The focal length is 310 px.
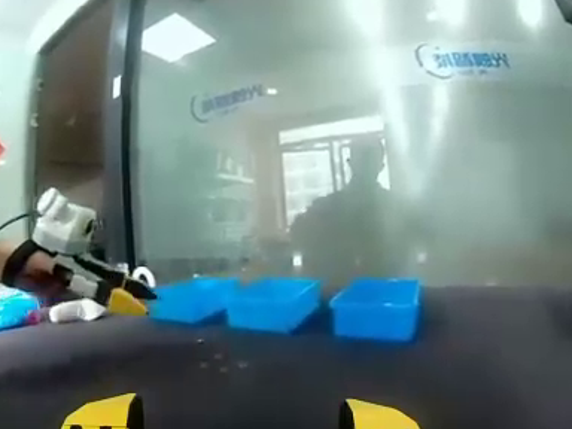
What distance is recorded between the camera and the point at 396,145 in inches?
26.52

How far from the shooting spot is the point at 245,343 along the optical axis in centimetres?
39.6

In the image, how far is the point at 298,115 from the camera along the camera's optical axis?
0.76 m

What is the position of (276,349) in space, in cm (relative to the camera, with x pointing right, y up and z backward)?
(-1.0, -16.8, -37.1)

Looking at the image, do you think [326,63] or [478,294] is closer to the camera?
[478,294]

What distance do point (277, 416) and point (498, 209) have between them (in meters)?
0.63

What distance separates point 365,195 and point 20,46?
2124 millimetres

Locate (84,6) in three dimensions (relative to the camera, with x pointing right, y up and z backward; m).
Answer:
(-1.017, 1.184, -1.173)

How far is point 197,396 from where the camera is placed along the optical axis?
24.9cm

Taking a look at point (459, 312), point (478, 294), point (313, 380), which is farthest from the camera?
point (478, 294)

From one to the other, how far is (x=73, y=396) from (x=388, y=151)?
714mm

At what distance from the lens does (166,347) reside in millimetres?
380

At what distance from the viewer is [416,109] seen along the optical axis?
25.78 inches

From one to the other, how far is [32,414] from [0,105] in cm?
187.9

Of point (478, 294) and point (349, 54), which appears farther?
point (349, 54)

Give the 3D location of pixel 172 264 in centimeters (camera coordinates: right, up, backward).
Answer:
(-35.0, -15.1, -92.2)

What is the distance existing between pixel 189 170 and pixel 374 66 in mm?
583

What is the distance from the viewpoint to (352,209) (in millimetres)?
715

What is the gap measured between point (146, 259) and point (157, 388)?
778mm

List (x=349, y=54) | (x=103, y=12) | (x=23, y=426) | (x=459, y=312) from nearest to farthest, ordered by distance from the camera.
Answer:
(x=23, y=426)
(x=459, y=312)
(x=349, y=54)
(x=103, y=12)

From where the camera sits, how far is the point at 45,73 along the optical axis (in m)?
1.37

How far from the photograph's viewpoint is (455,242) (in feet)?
2.06

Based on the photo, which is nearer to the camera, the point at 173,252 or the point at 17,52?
the point at 173,252
